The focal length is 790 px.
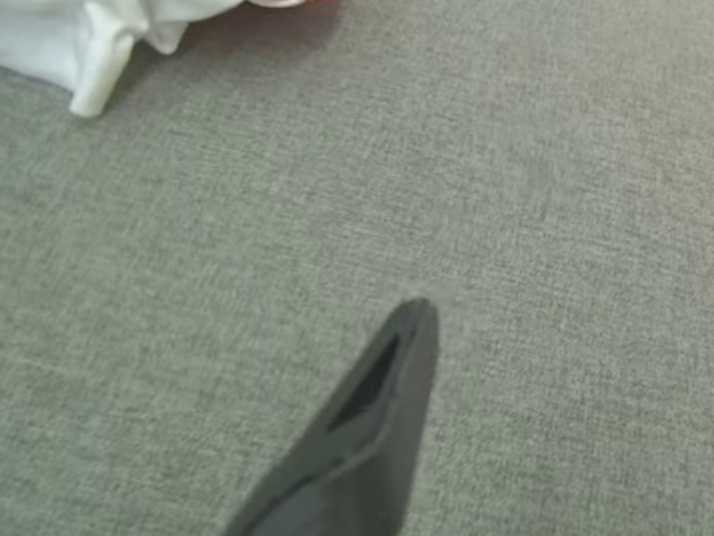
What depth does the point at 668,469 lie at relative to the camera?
162mm

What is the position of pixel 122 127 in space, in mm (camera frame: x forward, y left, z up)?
(210, 55, 34)

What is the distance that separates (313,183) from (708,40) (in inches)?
6.91

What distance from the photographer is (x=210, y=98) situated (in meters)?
0.22

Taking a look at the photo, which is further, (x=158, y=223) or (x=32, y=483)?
(x=158, y=223)

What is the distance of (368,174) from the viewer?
0.679 feet

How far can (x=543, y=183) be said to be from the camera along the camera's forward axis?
8.28 inches

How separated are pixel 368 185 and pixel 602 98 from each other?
8.8 cm

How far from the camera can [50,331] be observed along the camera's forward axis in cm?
17.6

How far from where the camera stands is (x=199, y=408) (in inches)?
6.59

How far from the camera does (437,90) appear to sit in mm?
232

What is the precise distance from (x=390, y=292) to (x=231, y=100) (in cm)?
7.2

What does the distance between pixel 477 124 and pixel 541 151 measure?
0.79 inches

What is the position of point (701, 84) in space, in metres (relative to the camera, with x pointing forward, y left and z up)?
(0.254, -0.117, 0.065)

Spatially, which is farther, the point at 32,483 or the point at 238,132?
the point at 238,132

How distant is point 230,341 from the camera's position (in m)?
0.18

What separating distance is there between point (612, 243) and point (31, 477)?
13.5 centimetres

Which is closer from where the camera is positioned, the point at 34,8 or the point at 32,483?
the point at 32,483

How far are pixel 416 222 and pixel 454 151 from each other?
0.094ft

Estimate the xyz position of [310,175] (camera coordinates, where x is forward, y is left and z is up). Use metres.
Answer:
(0.206, 0.011, 0.023)

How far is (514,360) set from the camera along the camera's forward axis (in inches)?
6.95
